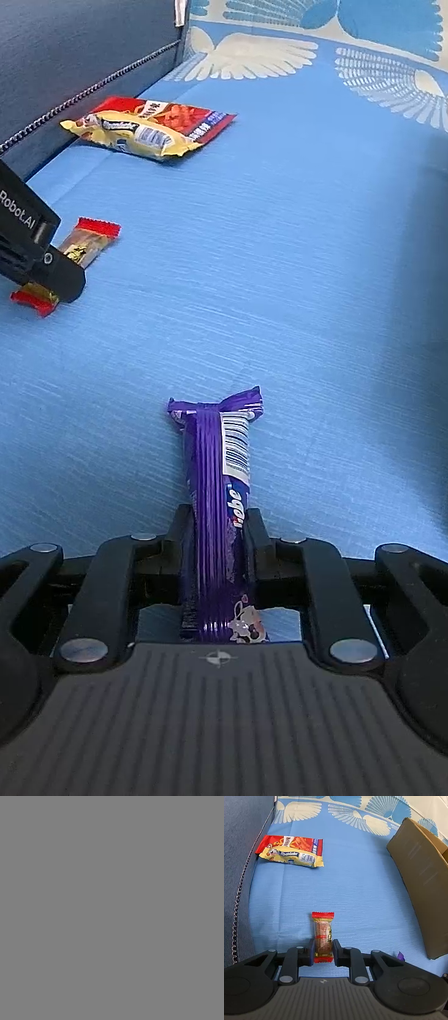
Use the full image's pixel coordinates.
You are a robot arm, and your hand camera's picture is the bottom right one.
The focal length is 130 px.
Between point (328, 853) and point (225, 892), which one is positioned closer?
point (225, 892)

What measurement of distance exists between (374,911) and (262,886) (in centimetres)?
20.6

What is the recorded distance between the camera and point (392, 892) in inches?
10.57

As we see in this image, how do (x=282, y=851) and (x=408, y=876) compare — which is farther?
(x=408, y=876)

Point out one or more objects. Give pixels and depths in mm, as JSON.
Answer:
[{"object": "red snack pack", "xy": [293, 842], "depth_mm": 245}, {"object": "box", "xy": [431, 899], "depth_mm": 217}, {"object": "yellow Alpenliebe pack", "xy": [291, 857], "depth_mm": 208}, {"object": "small candy", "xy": [323, 932], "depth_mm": 155}]

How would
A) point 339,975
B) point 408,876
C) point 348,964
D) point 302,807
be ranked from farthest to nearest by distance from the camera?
point 302,807
point 408,876
point 339,975
point 348,964

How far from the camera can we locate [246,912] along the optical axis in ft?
0.51

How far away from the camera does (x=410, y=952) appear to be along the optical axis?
8.32 inches

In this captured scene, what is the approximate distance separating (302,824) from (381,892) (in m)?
0.29

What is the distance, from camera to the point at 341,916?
20.4cm

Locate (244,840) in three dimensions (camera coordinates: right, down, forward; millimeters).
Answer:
(-138, -107, 138)

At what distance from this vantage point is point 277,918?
0.17m

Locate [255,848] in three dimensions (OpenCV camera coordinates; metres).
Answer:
(-0.158, -0.123, 0.200)

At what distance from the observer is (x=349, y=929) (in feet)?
0.65

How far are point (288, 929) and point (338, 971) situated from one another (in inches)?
3.63

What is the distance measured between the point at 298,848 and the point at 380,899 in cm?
20.0

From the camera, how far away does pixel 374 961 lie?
0.08 metres

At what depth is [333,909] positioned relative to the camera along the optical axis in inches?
8.12
